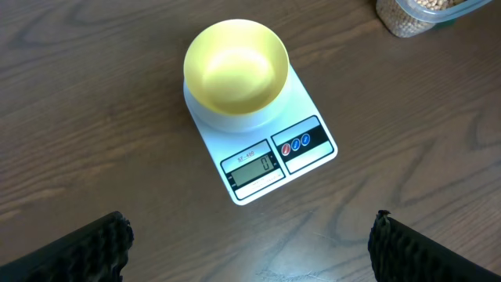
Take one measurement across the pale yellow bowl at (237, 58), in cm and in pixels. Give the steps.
True size ≈ 11.9 cm
Opposite edges: (184, 67), (288, 67)
Size in the image = 288 − 184 = 104 px
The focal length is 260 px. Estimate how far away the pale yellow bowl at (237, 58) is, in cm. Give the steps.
Distance from the camera = focal length × true size ÷ size in the image = 260 × 11.9 ÷ 104 = 29.8 cm
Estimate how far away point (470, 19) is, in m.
0.393
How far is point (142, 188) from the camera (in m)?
0.337
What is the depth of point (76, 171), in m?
0.343
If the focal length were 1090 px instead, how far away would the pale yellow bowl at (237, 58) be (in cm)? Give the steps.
Distance from the camera = focal length × true size ÷ size in the image = 1090 × 11.9 ÷ 104 = 124.7 cm
